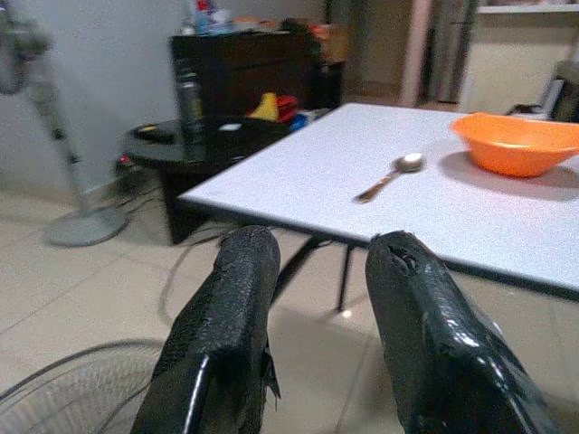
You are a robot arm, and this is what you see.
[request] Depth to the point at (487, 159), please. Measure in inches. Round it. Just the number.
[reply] 20
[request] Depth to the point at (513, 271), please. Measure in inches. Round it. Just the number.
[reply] 13
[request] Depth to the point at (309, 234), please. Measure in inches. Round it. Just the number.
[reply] 16
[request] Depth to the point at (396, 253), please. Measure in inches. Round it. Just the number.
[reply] 3
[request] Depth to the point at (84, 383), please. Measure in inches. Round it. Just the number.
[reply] 18
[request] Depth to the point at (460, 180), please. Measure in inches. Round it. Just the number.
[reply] 20
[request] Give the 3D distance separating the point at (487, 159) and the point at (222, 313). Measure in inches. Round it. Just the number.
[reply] 21
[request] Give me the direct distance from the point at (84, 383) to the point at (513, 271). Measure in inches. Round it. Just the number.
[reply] 20
